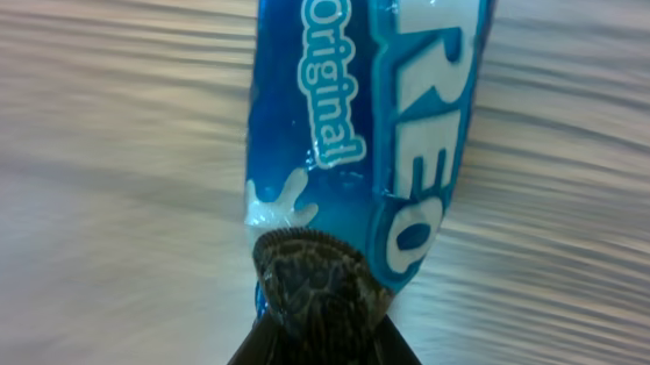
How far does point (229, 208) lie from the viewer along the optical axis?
0.443ft

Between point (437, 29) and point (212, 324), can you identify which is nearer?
point (437, 29)

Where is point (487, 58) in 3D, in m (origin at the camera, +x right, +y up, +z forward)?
(0.045, 0.034, 0.103)

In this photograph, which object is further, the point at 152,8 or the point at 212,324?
the point at 212,324

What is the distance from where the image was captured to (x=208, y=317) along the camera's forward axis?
0.15m

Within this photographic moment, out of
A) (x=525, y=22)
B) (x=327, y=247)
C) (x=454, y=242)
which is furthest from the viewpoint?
(x=454, y=242)

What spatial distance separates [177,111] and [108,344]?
0.391ft

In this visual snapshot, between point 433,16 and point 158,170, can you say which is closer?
point 433,16

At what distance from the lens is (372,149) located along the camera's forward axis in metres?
0.07

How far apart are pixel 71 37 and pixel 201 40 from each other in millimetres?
48

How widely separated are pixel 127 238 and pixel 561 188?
0.15m

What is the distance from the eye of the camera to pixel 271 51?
0.07 metres

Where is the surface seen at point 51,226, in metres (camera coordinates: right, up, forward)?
(-0.114, -0.018, 0.155)

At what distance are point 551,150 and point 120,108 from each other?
0.14 m

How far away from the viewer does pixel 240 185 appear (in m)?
0.13

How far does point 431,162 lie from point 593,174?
0.06 meters

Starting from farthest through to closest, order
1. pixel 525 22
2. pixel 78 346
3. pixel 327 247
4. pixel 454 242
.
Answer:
pixel 78 346
pixel 454 242
pixel 525 22
pixel 327 247

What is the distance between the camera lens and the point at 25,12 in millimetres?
127

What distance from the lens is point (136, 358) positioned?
0.17 meters

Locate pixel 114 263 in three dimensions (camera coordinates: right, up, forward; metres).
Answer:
(-0.087, -0.033, 0.155)

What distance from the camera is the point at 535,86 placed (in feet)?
0.34

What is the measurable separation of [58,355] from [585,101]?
240mm

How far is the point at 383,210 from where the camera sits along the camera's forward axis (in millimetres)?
76
